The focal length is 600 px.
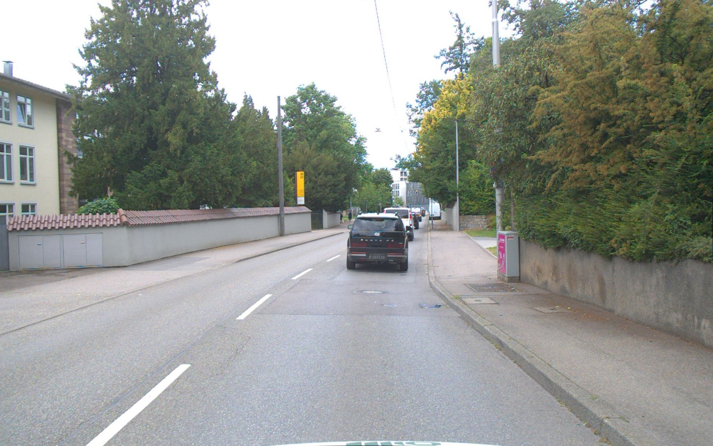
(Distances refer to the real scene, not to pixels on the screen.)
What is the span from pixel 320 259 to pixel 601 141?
1475 centimetres

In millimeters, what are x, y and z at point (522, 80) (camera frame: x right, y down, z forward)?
(2846, -2357, 10654)

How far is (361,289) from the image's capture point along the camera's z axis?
44.5 ft

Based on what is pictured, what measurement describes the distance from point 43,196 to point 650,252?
34712 millimetres

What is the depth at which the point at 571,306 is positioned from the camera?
989 centimetres

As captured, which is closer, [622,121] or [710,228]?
[710,228]

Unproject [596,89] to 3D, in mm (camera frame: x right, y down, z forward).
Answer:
(3474, -1843, 8908)

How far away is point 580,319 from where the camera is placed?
8505 millimetres

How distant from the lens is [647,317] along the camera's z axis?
7860 millimetres

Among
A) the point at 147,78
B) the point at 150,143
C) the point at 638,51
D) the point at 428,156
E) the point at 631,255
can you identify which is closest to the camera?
the point at 638,51

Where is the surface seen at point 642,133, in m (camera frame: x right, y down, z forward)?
(3.70, -1.08, 7.92)

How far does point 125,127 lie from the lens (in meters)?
28.4

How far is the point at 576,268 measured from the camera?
10.5 meters

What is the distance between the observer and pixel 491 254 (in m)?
23.9

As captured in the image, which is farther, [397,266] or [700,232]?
[397,266]

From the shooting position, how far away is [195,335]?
8403 mm

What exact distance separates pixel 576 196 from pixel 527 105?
1.81 metres

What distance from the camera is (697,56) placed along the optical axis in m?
7.85

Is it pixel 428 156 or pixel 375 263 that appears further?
pixel 428 156

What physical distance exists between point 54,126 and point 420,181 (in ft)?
94.9

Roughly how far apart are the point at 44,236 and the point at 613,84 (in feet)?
58.8

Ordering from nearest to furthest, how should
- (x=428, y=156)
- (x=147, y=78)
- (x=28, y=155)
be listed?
(x=147, y=78) → (x=28, y=155) → (x=428, y=156)

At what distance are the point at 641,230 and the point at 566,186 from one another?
97.9 inches
